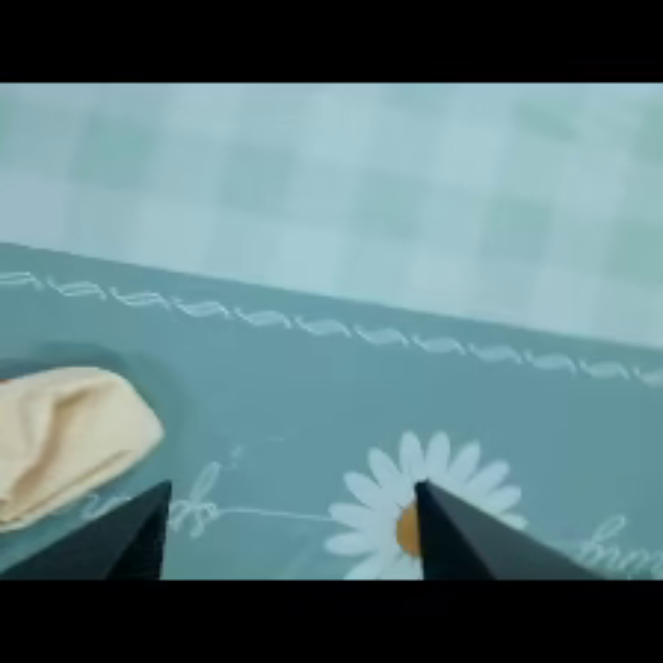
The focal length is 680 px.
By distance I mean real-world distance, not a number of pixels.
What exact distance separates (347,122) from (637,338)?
0.724 ft

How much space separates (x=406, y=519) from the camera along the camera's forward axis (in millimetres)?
399

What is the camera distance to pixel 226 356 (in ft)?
1.275

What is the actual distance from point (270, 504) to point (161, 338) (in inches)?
4.48

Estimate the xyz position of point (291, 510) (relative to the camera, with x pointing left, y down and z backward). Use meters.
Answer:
(-0.002, 0.082, -0.391)

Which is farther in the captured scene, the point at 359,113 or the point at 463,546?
the point at 359,113

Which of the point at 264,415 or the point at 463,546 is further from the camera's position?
the point at 264,415

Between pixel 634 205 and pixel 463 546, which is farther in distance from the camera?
pixel 634 205

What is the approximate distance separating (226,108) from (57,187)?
4.14 inches

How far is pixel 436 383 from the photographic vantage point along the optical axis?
0.402 meters

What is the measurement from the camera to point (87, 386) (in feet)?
1.209

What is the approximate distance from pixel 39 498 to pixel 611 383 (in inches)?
13.46

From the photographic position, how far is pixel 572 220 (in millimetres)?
414

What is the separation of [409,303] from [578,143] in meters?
0.144

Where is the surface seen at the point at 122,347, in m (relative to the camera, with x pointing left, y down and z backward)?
(0.093, -0.012, -0.382)

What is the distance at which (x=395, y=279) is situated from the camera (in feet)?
1.315

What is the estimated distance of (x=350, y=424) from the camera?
396 millimetres

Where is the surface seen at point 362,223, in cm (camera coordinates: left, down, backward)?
(-4.4, -8.5, -39.8)

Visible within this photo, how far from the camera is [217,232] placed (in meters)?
0.389

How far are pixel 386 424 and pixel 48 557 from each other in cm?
27.9

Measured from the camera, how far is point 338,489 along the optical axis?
394mm
